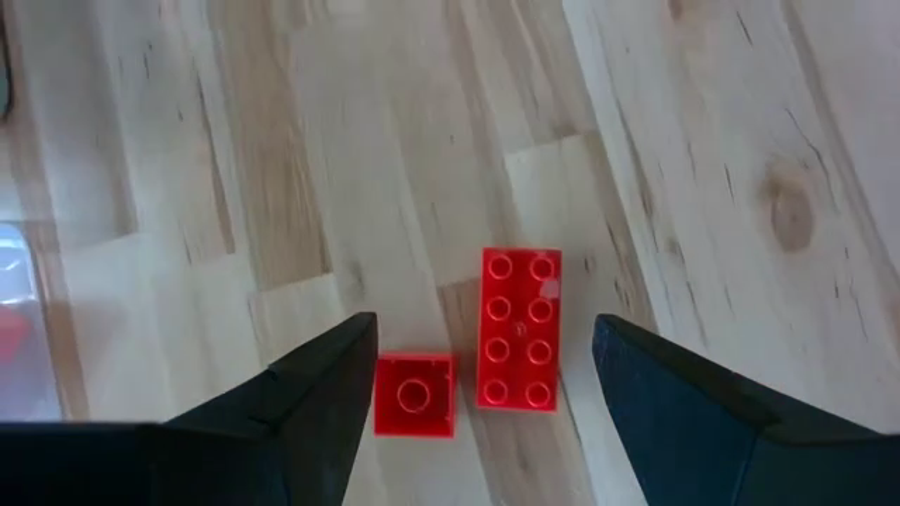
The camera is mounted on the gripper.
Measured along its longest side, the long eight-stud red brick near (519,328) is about 6.3 centimetres.
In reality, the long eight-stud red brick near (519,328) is 3.1 centimetres wide.
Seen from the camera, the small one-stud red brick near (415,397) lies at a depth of 18.1 centimetres.
